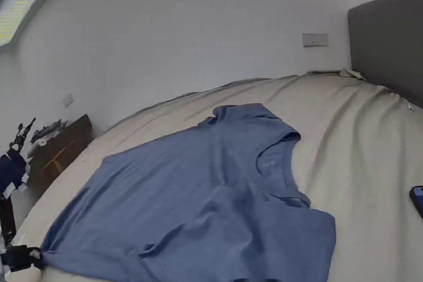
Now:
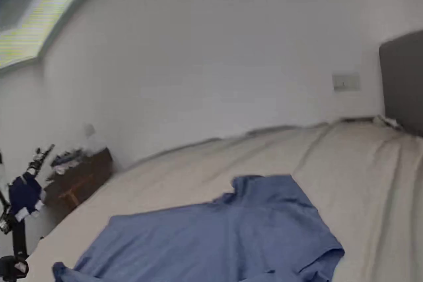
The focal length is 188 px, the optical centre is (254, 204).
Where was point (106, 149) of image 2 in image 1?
[85, 116]
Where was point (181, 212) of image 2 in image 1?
[171, 137]
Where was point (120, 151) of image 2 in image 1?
[99, 116]
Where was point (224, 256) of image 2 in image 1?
[211, 150]
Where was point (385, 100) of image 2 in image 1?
[351, 56]
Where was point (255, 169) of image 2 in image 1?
[231, 103]
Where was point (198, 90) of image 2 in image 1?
[176, 49]
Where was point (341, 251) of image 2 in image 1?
[297, 136]
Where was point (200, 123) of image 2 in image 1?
[178, 79]
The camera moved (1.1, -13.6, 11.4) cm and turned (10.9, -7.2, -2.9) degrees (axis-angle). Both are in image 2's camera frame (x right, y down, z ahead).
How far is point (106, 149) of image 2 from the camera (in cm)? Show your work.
Match in image 1: (85, 116)
Lens distortion: too large to triangulate
Estimated depth ≈ 135.6 cm
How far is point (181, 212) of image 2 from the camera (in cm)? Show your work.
Match in image 1: (171, 137)
Lens distortion: too large to triangulate
Estimated depth ≈ 47.5 cm
